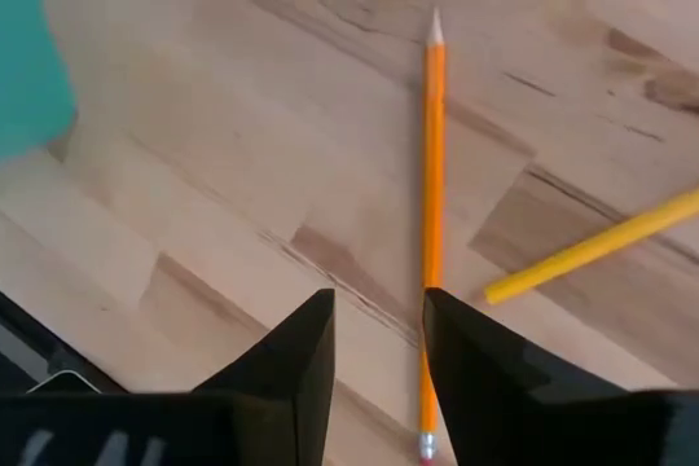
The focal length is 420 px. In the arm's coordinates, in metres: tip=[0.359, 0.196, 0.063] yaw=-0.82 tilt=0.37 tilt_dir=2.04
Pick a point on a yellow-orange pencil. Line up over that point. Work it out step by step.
Yellow-orange pencil: pixel (621, 236)
Going straight down, the gripper lands at: (429, 239)
Gap right in the image ≈ 0.068 m
Gap up in the image ≈ 0.007 m
Image right, in the arm's axes = (cos(yaw), sin(yaw)) = (cos(-0.82), sin(-0.82)) = (0.682, -0.731)
Image up, in the arm's axes = (-sin(yaw), cos(yaw)) = (0.731, 0.682)
Move = gap right × image right + gap up × image up = 0.068 × (0.682, -0.731) + 0.007 × (0.731, 0.682) = (0.051, -0.045) m
Goal = tip + move = (0.359, 0.196) + (0.051, -0.045) = (0.410, 0.151) m
Distance to move = √(0.051² + (-0.045)²) = 0.068 m
Already lined up (within 0.02 m)? 0.068 ≥ 0.02, so no
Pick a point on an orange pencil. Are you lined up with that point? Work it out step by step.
Orange pencil: pixel (434, 194)
Going straight down, the gripper lands at: (429, 239)
Gap right in the image ≈ 0.001 m
Gap up in the image ≈ 0.018 m
Image right, in the arm's axes = (cos(yaw), sin(yaw)) = (cos(-0.82), sin(-0.82)) = (0.682, -0.731)
Image up, in the arm's axes = (-sin(yaw), cos(yaw)) = (0.731, 0.682)
Move = gap right × image right + gap up × image up = 0.001 × (0.682, -0.731) + 0.018 × (0.731, 0.682) = (0.014, 0.012) m
Goal = tip + move = (0.359, 0.196) + (0.014, 0.012) = (0.373, 0.208) m
Distance to move = √(0.014² + 0.012²) = 0.018 m
Lined up (within 0.02 m)? 0.018 < 0.02, so yes
